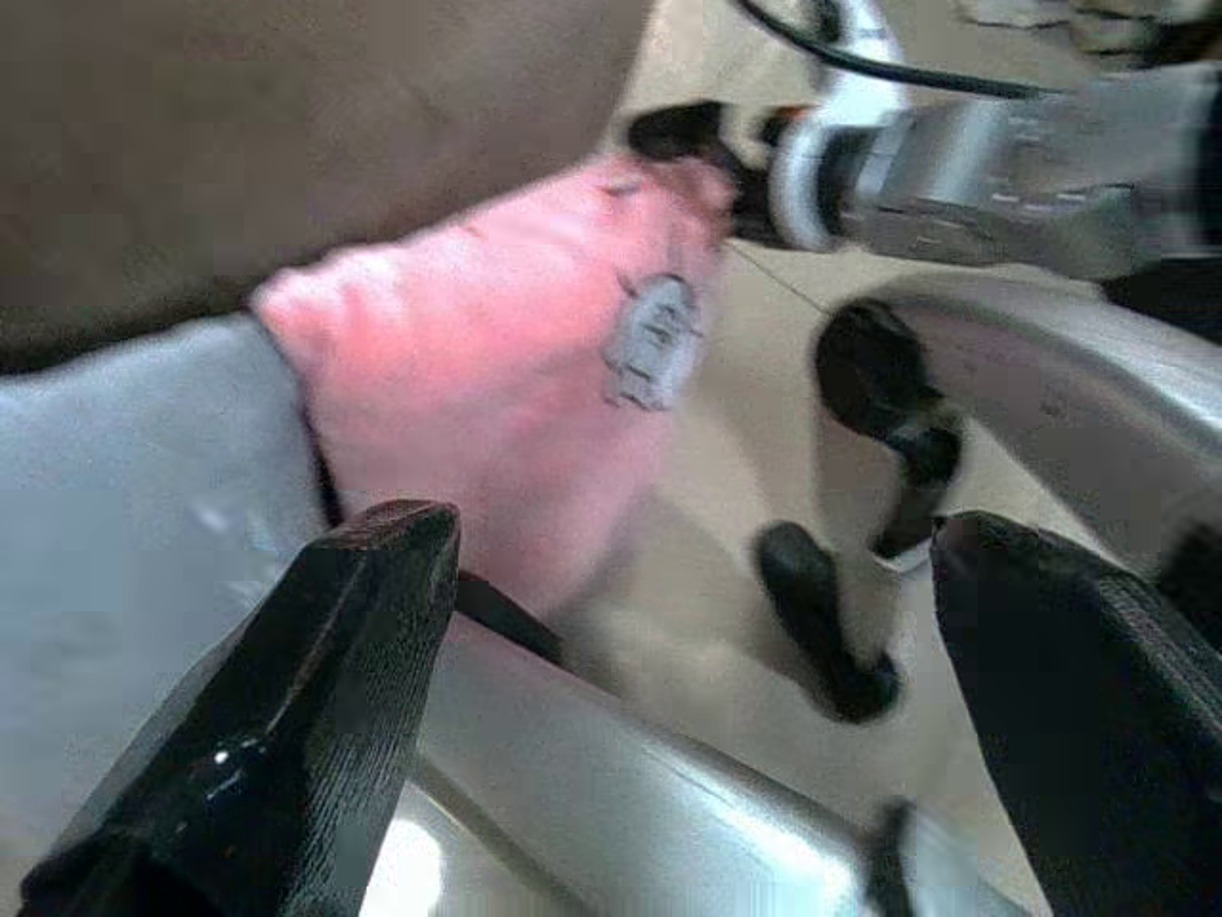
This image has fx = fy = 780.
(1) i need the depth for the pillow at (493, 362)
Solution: ~14.3 in.
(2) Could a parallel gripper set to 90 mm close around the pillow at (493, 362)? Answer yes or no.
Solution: No.
